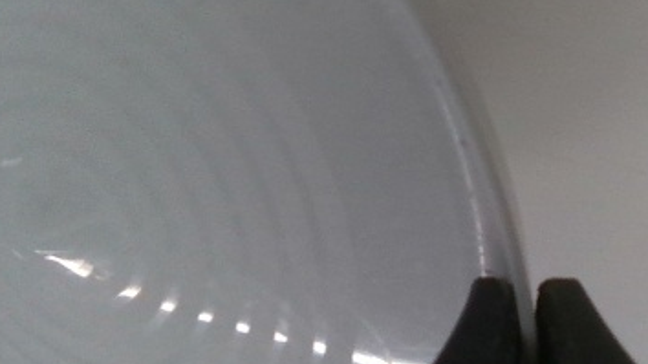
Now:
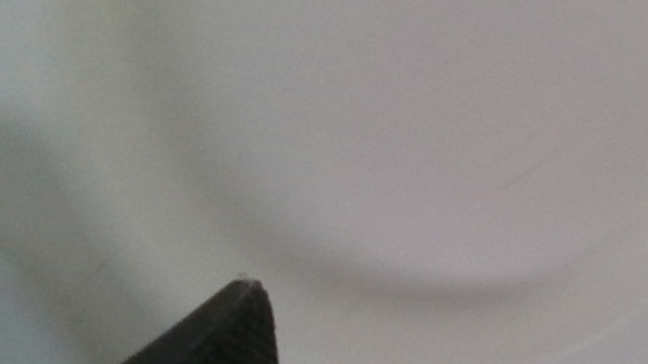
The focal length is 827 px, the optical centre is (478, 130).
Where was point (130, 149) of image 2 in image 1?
out of view
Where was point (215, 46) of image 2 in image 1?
out of view
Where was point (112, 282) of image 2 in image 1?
out of view
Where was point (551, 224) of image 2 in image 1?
out of view
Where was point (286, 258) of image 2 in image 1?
out of view
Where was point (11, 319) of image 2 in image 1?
out of view
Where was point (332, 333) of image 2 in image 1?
out of view
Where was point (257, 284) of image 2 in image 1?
on the gripper
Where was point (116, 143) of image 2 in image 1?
out of view
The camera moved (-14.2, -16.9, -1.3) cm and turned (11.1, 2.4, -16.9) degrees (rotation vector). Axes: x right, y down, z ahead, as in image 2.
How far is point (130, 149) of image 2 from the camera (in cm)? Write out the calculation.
In image 1: out of view, so can't triangulate
Depth ≈ 21.8 cm
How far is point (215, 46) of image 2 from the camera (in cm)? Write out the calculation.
In image 1: out of view, so can't triangulate
Depth ≈ 21.5 cm
